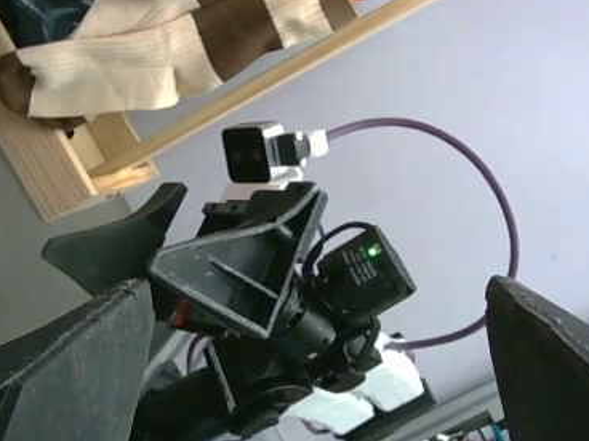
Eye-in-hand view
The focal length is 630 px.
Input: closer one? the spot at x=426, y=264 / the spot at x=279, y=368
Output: the spot at x=279, y=368
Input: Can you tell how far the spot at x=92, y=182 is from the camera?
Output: 58.3 centimetres
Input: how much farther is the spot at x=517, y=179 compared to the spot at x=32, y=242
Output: 29.2 centimetres
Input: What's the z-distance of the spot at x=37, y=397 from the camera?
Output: 9.1 centimetres
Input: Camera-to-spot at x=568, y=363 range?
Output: 9.7 centimetres
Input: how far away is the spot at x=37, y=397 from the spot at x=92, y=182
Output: 51.7 centimetres
